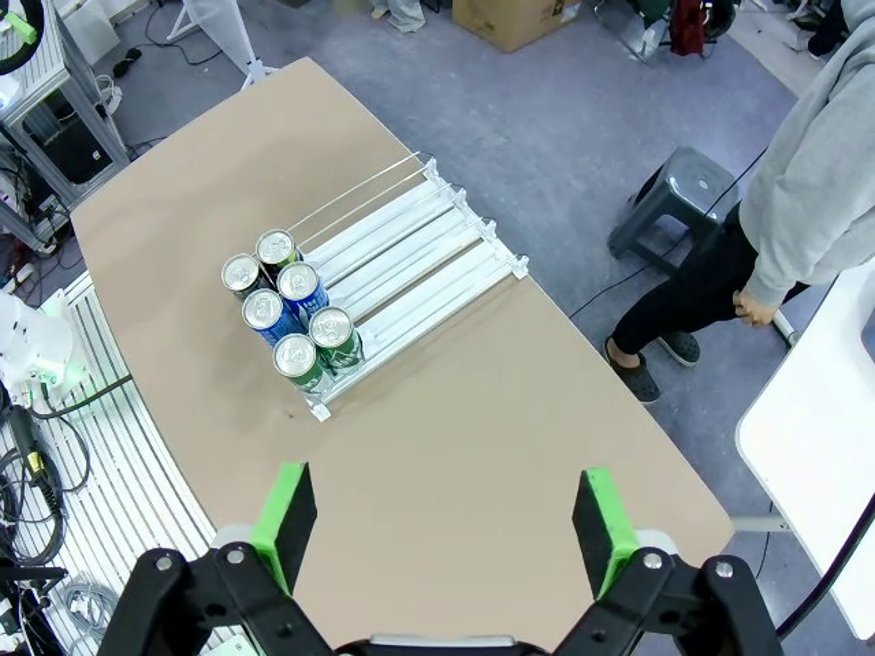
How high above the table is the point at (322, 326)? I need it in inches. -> about 5.6 inches
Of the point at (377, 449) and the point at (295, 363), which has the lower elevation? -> the point at (377, 449)
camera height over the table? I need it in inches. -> about 26.6 inches
